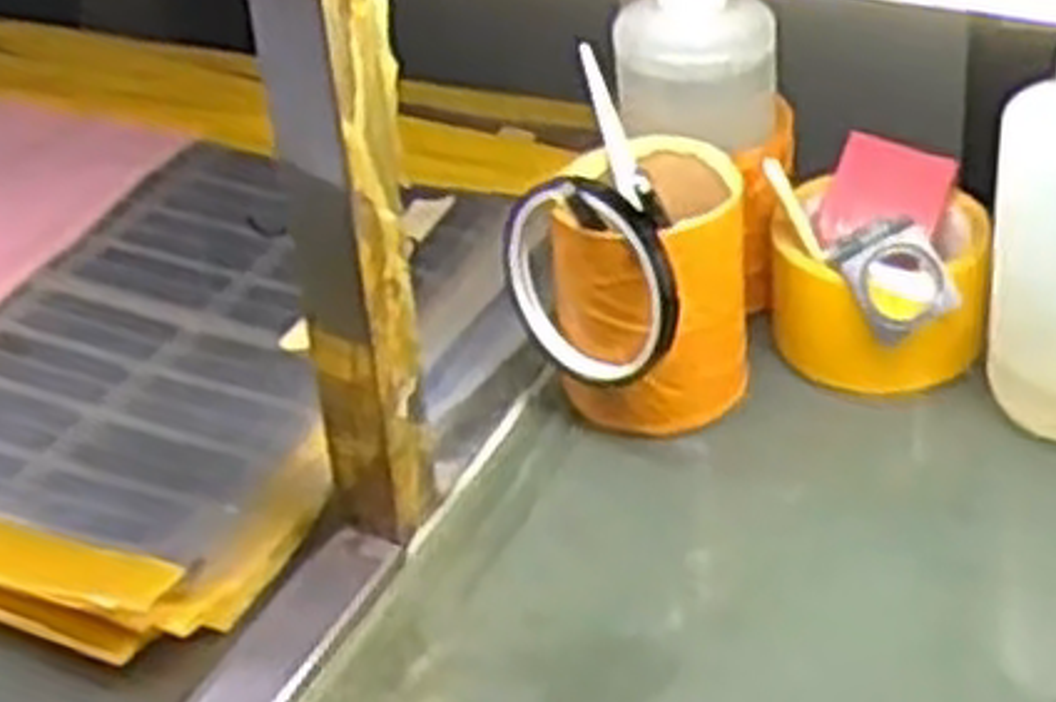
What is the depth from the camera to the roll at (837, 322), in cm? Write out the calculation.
Edge pixels: (772, 292), (988, 292)
Real size across the line of sight ≈ 9.6 cm
Size in pixels = 988 − 772 = 216 px
Focal length ≈ 1700 px
Depth = focal length × real size / size in pixels = 1700 × 9.6 / 216 = 75.6 cm
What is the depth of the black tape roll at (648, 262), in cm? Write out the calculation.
Edge pixels: (586, 176), (586, 385)
Real size across the line of sight ≈ 8.7 cm
Size in pixels = 385 − 176 = 209 px
Depth = focal length × real size / size in pixels = 1700 × 8.7 / 209 = 70.8 cm
